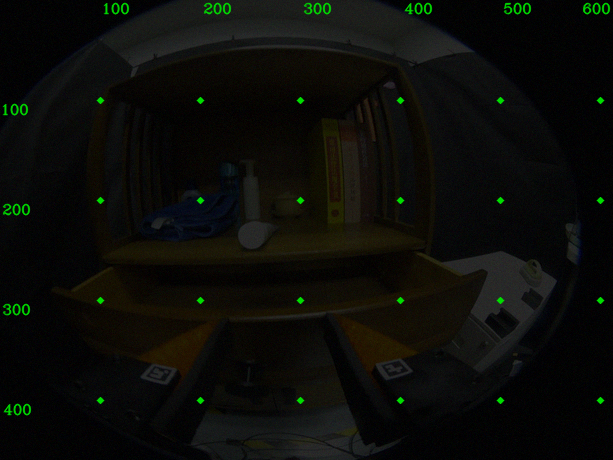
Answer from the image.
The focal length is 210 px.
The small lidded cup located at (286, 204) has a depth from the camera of 0.53m.
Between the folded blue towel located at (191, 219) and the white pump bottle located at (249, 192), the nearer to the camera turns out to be the folded blue towel.
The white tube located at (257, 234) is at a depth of 0.27m.
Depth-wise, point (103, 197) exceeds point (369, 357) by 0.13m.
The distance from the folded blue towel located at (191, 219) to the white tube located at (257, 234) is 0.16m.
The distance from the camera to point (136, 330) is 0.12m.
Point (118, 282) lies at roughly 0.23m from the camera.
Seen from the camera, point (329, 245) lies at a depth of 0.30m.
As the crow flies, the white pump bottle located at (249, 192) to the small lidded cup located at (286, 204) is 0.11m.
